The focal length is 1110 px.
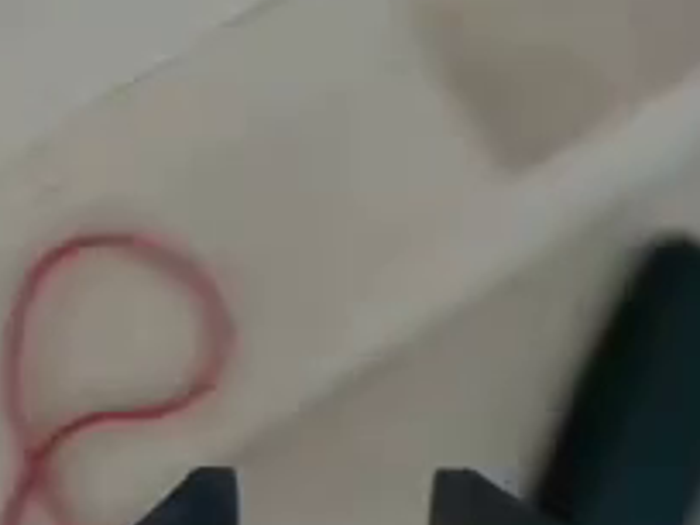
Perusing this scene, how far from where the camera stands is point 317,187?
186 millimetres

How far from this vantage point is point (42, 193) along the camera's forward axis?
18.1 centimetres

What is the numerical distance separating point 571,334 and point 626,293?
0.039 feet

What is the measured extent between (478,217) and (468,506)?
0.096 m

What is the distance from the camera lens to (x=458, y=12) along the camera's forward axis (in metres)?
0.189

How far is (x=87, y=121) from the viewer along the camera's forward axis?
0.182 m

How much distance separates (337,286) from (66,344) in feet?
0.151

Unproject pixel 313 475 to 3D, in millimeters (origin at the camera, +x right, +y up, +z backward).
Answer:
(-7, -35, -184)

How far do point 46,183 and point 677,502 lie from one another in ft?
0.370

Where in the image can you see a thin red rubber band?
(25, 458)

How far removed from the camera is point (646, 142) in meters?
0.192

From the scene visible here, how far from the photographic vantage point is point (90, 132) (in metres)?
0.182

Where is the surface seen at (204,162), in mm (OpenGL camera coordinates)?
(-25, 16, -184)

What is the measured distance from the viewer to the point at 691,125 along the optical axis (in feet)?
0.632

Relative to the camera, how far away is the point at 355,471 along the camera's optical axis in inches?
7.28
